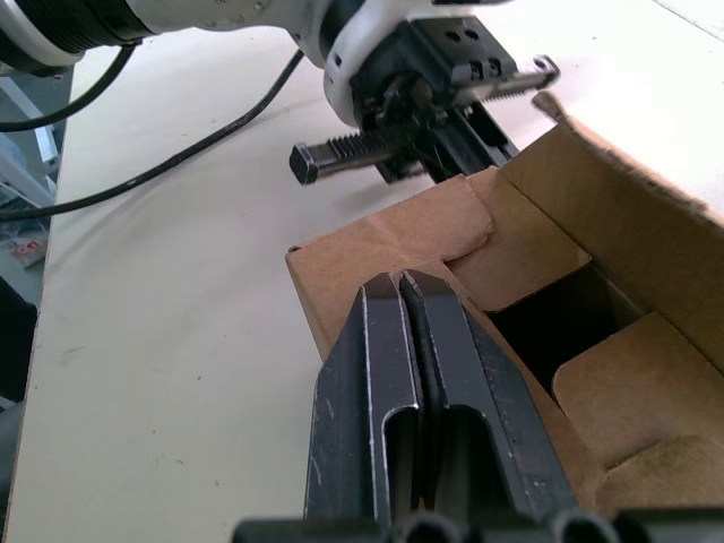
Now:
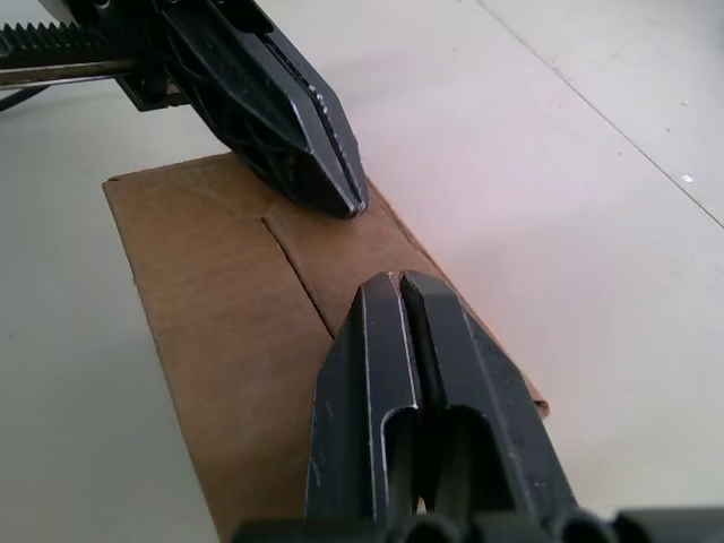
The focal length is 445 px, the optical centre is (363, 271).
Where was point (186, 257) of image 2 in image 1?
hidden
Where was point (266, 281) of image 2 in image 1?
hidden
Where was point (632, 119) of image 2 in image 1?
out of view
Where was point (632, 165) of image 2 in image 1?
out of view
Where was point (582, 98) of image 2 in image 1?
out of view
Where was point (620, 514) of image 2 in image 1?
on the gripper
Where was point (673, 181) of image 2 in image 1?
out of view
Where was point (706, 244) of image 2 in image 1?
out of view
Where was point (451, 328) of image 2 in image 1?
on the gripper
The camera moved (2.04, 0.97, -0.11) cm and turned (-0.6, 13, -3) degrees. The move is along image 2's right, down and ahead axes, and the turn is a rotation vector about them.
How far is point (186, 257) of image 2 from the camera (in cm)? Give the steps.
Same point in image 1: hidden, so can't triangulate
Depth ≈ 10.9 cm
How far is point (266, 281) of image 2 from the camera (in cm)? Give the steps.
Same point in image 1: hidden, so can't triangulate
Depth ≈ 10.8 cm
